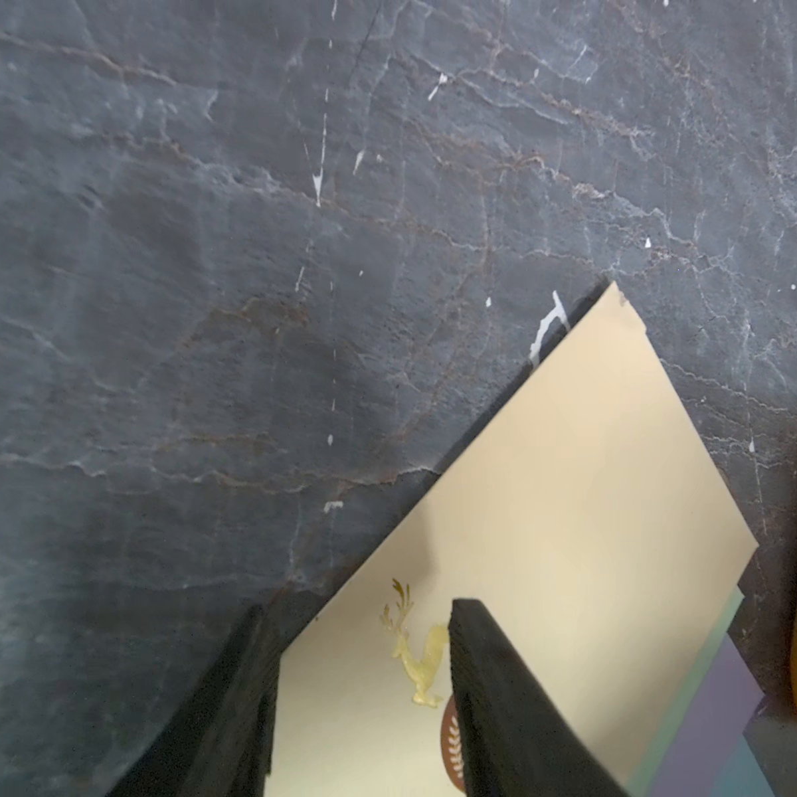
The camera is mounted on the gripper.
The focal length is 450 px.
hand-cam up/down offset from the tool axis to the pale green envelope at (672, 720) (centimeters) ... 8.0 down
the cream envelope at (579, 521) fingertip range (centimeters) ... 7.7
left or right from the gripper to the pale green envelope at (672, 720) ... right
